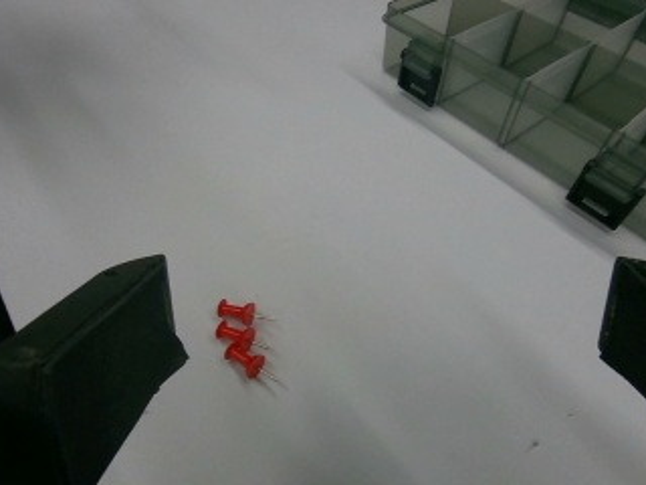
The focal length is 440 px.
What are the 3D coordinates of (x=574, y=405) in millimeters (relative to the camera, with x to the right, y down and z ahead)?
(90, 58, 151)

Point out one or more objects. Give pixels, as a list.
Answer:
- compartment box (626, 132)

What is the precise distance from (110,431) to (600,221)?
213 millimetres

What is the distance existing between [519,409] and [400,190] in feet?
0.364

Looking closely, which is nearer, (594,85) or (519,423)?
(519,423)

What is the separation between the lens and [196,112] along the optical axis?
25.3 centimetres

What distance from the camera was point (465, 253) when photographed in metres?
0.192

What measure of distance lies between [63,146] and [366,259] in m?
0.170

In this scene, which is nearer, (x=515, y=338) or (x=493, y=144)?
(x=515, y=338)

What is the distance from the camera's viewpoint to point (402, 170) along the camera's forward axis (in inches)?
8.85

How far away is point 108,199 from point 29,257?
0.041 metres

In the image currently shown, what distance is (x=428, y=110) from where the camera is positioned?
25.6 centimetres

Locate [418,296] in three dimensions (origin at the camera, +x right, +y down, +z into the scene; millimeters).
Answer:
(40, 22, 179)

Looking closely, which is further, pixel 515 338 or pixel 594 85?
pixel 594 85

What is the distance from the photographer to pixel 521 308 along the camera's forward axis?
0.575 feet

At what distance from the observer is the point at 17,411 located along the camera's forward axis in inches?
2.22

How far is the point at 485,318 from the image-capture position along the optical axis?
0.567 feet

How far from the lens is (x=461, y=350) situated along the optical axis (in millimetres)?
165
